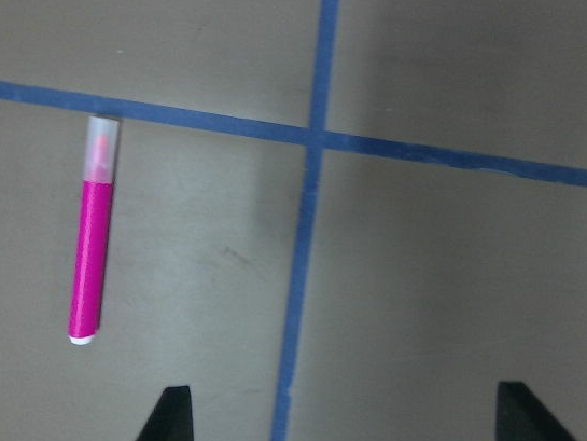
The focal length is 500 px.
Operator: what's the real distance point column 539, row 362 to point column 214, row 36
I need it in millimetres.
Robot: 280 mm.
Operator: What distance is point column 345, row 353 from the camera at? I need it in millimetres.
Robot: 313 mm.
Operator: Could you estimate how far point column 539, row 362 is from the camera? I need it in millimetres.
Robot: 314 mm.
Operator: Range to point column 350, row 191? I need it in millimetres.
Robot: 296 mm.
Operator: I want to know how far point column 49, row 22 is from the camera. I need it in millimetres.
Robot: 281 mm.
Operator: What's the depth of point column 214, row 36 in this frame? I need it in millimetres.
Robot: 281 mm.
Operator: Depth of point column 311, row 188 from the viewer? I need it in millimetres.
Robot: 295 mm.
